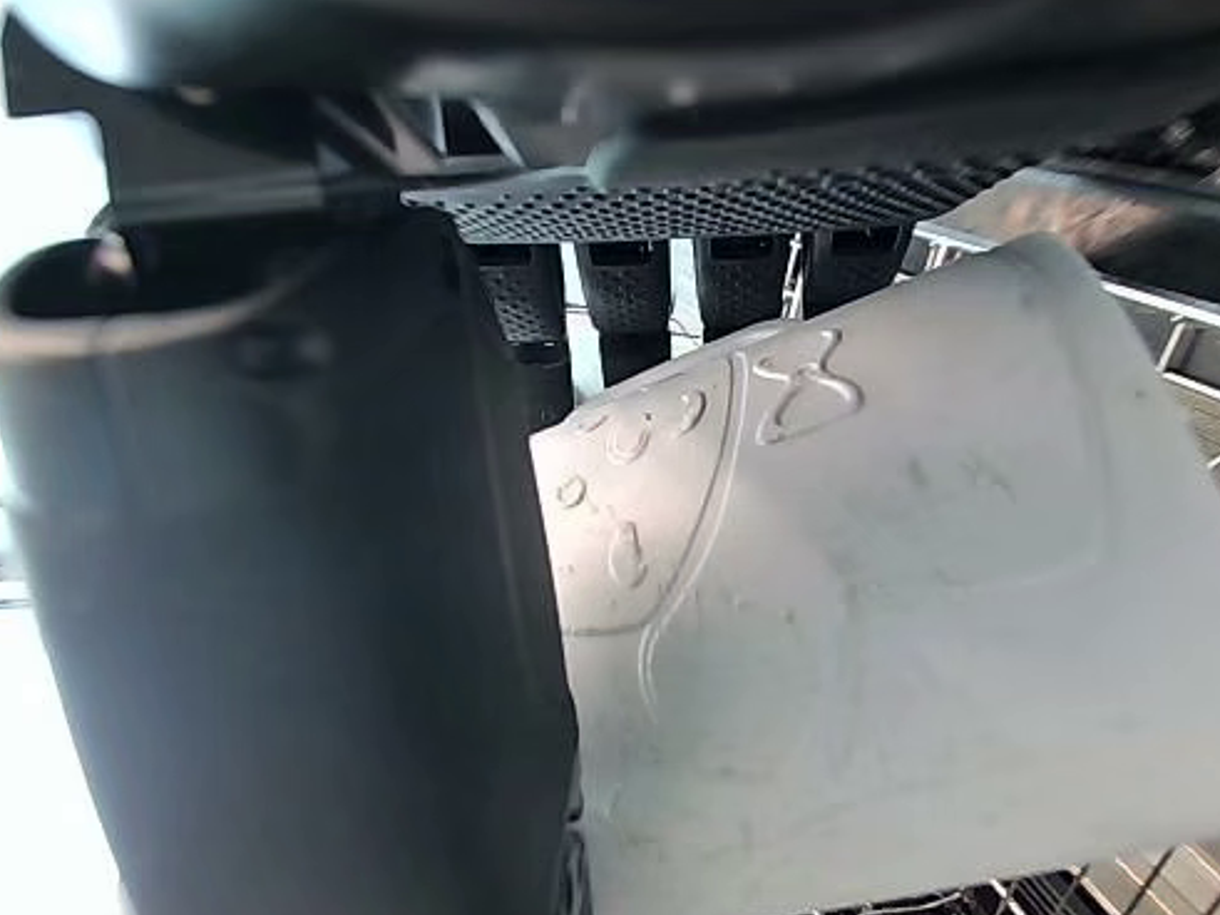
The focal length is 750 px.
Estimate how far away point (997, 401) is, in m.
0.076
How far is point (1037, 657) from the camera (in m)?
0.070
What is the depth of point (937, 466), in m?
0.076
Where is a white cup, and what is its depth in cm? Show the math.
Pixel: (935, 595)
Opposite edges: (856, 303), (963, 883)
Size in the image = √((963 − 856)² + (883 − 303)²) = 590 px
Actual size ≈ 6.1 cm
Depth = focal length × actual size ÷ size in the image = 750 × 6.1 ÷ 590 = 7.8 cm
